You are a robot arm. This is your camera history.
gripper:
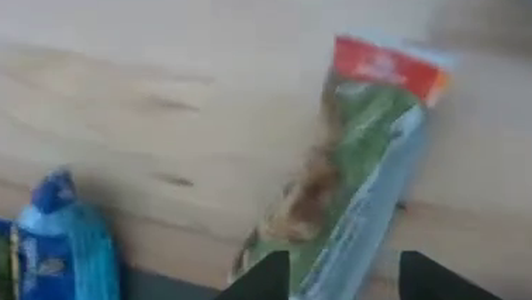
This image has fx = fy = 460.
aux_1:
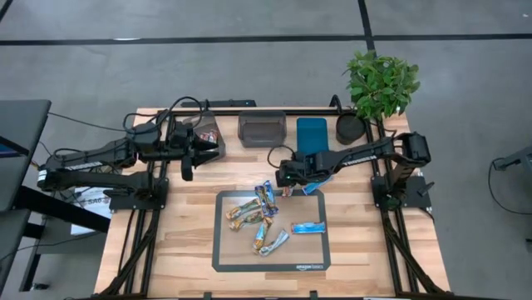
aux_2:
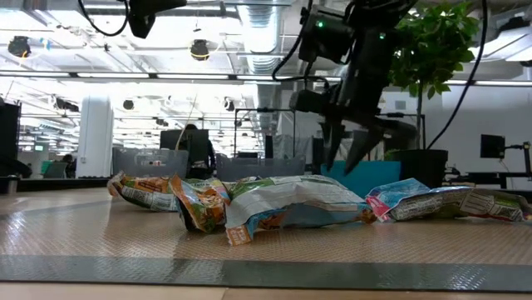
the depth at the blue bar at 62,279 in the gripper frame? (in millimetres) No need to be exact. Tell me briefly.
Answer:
Maybe 158mm.
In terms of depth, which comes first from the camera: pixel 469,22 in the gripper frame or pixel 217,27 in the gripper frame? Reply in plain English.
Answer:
Pixel 469,22 in the gripper frame, by the look of it.
